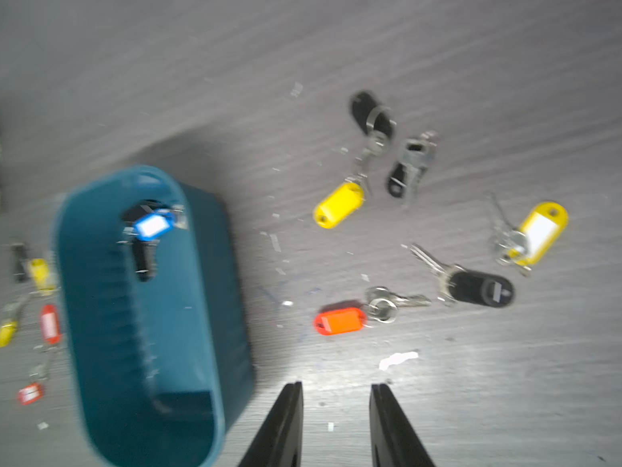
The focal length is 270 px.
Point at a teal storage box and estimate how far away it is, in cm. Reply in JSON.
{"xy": [156, 336], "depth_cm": 30.5}
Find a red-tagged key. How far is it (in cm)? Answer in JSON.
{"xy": [49, 318], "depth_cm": 38.7}
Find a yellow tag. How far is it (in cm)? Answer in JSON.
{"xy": [345, 199], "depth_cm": 24.0}
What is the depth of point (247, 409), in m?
0.287
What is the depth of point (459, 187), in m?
0.221
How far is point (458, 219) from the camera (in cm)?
22.2
